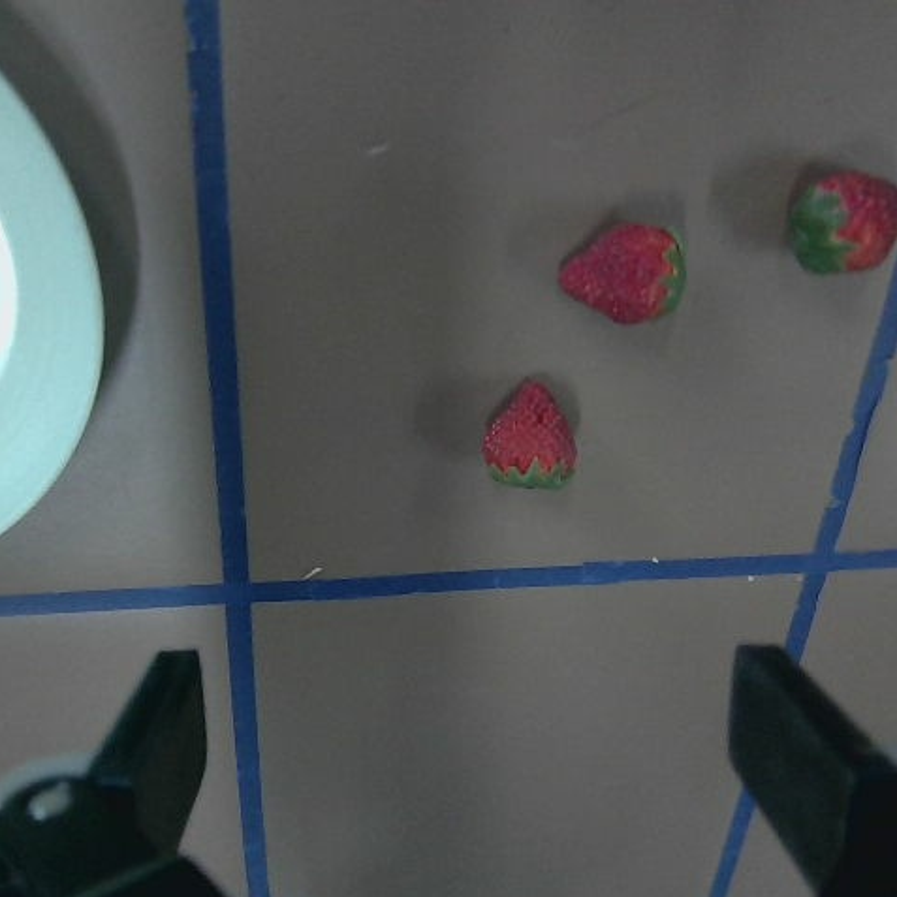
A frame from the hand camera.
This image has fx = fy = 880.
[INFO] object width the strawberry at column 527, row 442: 3.2 cm
